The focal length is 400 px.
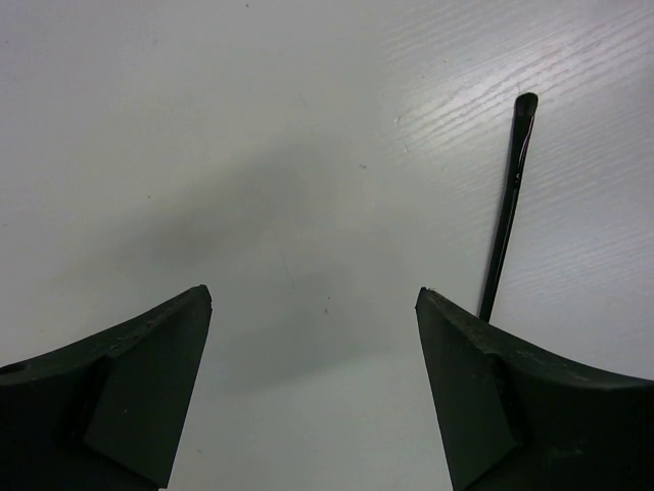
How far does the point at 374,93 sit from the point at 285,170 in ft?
0.220

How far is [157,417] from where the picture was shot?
106mm

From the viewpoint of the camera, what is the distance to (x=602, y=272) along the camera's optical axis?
234mm

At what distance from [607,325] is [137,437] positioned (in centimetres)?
25.9

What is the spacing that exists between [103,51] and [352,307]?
0.214m

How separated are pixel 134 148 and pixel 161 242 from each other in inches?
2.38

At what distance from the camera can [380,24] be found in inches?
8.51

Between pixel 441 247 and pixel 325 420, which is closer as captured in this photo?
pixel 441 247

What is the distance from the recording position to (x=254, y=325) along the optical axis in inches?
10.40

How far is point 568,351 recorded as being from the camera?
0.247m

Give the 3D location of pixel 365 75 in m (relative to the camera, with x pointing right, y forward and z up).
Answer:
(0.019, 0.223, 0.095)

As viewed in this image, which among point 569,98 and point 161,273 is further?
point 161,273

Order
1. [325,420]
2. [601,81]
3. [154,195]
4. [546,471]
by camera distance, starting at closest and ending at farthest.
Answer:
1. [546,471]
2. [601,81]
3. [154,195]
4. [325,420]

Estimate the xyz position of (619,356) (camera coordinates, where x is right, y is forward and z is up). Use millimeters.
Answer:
(178, 244, -68)

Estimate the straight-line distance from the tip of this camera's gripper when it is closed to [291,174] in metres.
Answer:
0.111

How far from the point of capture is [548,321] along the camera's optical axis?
0.799 ft

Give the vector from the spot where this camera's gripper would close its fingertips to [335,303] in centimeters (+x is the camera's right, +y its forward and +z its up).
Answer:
(1.0, 10.6, -1.8)

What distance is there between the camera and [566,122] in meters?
0.218

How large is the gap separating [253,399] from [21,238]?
0.626ft

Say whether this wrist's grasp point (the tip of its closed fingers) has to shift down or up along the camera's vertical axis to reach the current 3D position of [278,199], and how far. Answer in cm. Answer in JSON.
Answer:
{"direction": "up", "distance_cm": 4.6}

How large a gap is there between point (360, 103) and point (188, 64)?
0.102 m

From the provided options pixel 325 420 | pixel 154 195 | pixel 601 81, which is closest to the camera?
pixel 601 81

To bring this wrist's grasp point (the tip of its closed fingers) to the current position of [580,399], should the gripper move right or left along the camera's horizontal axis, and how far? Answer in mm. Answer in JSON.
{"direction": "right", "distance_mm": 40}

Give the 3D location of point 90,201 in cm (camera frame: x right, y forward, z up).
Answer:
(-15.5, 25.6, 2.9)

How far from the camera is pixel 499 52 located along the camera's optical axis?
213mm

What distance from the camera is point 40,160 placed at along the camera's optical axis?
253mm
